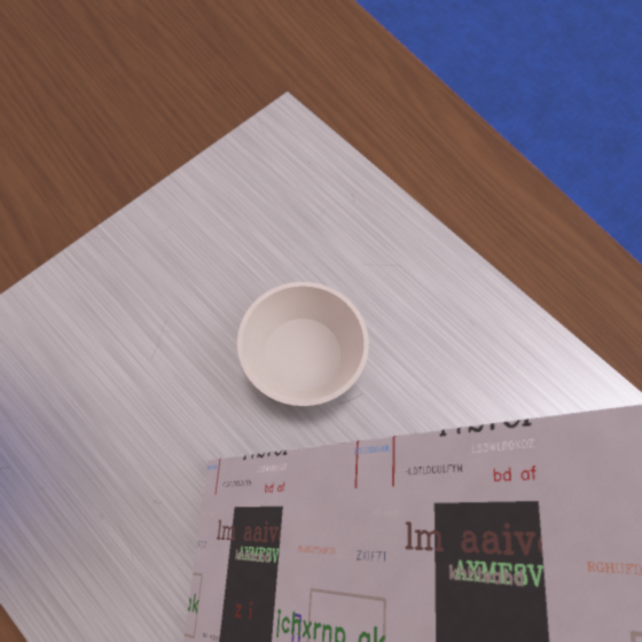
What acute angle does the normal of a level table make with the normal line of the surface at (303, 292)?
68 deg
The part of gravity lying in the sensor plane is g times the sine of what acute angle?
22 deg
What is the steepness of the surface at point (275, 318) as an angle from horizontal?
58 deg
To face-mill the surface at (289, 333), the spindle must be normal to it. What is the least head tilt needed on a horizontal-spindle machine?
90 deg
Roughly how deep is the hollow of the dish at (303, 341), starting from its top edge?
0.8 inches
